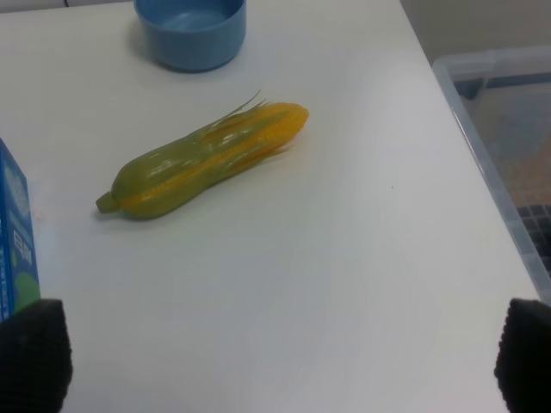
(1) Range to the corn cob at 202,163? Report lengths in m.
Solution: Roughly 0.431 m.
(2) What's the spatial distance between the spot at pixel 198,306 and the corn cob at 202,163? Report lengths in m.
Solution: Roughly 0.118 m.
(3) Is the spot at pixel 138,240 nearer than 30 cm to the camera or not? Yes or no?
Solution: No.
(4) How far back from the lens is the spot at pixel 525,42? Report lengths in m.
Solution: Roughly 0.671 m.
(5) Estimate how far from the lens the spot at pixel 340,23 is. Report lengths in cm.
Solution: Roughly 60.2 cm.
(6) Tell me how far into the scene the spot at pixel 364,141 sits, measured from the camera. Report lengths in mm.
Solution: Roughly 494 mm.
